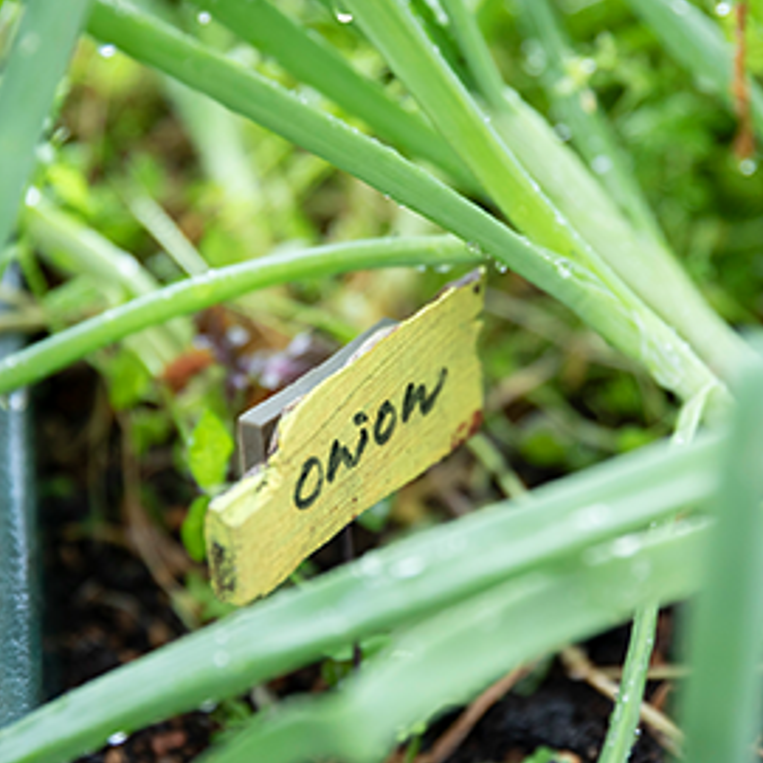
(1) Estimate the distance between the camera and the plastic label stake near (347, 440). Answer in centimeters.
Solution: 33.7 cm
